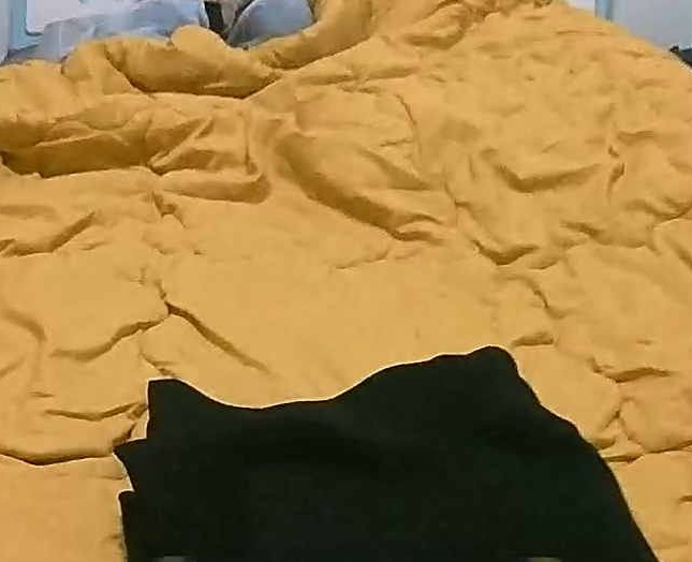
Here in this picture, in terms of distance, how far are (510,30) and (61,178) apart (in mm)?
716

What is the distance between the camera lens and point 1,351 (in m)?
0.540

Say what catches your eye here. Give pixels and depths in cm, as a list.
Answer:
- black garment (374, 512): 34.6 cm
- yellow duvet (353, 224): 84.6 cm

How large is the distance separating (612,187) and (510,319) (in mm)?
282

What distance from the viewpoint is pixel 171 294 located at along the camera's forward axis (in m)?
0.654

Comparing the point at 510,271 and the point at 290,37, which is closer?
the point at 510,271

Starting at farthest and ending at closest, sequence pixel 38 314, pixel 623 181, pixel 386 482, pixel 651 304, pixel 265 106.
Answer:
pixel 265 106, pixel 623 181, pixel 651 304, pixel 38 314, pixel 386 482

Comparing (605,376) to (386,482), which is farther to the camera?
(605,376)

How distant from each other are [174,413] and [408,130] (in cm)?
56.1

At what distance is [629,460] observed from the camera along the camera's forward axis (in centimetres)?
50.3

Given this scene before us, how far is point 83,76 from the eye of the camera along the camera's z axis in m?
1.187

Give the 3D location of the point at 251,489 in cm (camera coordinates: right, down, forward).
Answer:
(-4.4, 9.6, 36.2)

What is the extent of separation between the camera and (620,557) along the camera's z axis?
0.334 m

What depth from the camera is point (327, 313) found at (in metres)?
0.649

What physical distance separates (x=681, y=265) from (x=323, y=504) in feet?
1.782

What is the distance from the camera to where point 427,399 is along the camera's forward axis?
446mm

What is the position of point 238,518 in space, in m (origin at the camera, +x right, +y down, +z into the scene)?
(-0.047, 0.102, 0.337)

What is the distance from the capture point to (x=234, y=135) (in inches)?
37.59
